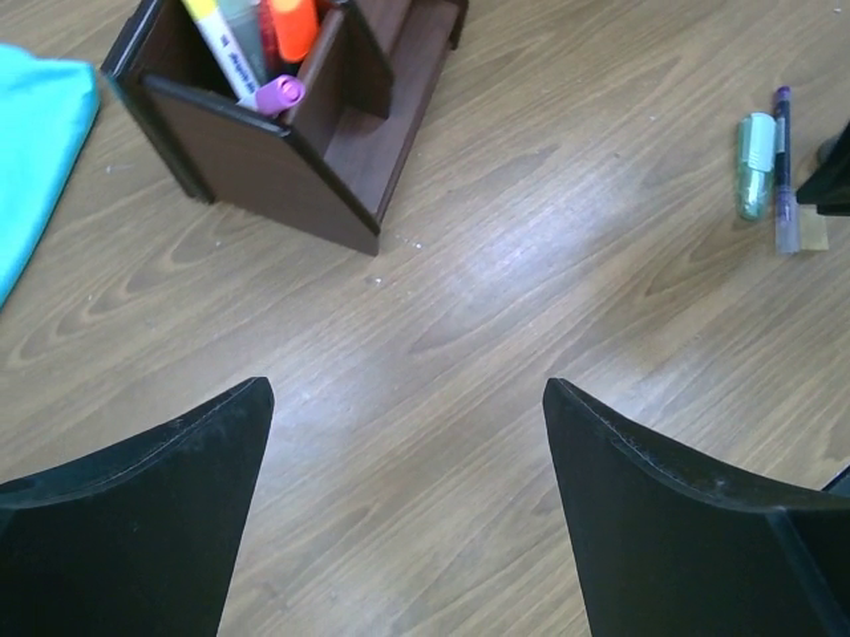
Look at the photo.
Input: Which edge of the orange marker seen at (299, 32), left or right as the camera sees it, should a person grab to hold it at the end farthest from the gripper?
Output: left
Input: Is the pink marker seen at (282, 93) lost if only the left half of the frame is kept?
Output: no
